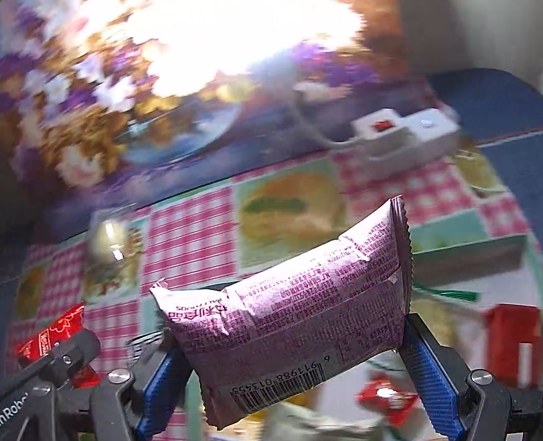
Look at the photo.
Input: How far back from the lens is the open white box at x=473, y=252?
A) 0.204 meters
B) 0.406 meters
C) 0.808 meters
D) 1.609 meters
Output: A
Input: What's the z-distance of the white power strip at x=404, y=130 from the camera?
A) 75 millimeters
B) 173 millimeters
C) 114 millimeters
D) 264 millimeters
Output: D
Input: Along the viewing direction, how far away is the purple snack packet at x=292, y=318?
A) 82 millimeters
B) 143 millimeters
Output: A
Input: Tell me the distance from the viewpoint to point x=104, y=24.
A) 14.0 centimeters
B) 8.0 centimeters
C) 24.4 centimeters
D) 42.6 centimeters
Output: C
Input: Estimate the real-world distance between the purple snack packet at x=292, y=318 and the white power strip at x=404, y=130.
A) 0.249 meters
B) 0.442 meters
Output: A
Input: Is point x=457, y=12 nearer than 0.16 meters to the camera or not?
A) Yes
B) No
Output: B
